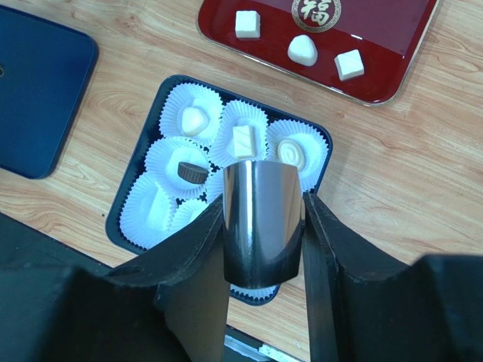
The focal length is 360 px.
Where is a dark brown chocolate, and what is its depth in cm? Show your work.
Pixel: (188, 172)
Endpoints: (178, 168), (206, 178)
Span in the image = sqrt((206 - 178)^2 + (178 - 168)^2) = 30 px
True span ≈ 3.3 cm
Distance from the camera = focal length * true span / span in the image = 360 * 3.3 / 30 = 39.6 cm
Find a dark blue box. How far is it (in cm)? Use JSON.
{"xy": [165, 84], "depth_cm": 36.5}
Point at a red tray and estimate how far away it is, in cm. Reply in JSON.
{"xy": [392, 11], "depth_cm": 39.6}
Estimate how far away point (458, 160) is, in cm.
38.0
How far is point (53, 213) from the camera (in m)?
0.424
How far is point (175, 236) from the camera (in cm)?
9.7
